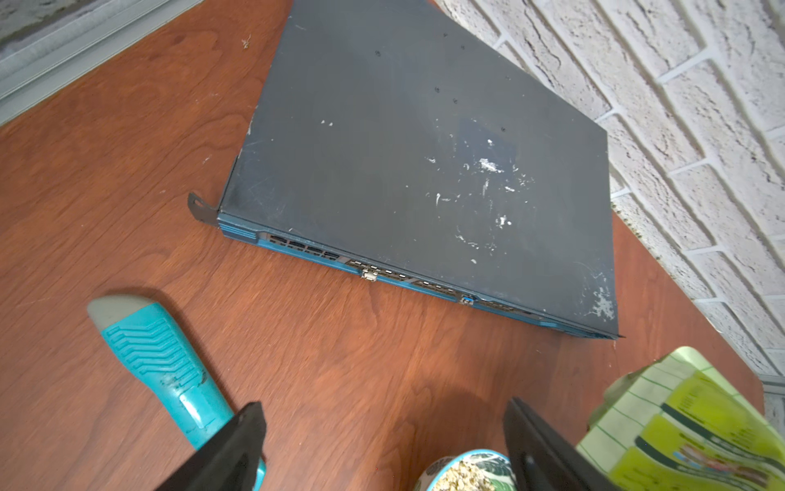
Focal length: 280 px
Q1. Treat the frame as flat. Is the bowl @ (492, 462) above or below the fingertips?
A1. below

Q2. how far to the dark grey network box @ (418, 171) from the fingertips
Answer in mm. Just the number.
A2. 202

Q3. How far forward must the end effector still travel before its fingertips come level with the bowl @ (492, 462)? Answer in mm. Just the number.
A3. 70

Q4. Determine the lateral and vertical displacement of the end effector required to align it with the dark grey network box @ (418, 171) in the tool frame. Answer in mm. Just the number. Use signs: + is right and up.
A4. 29, 36

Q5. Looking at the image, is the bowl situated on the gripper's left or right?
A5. right

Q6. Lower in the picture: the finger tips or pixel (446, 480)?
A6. pixel (446, 480)

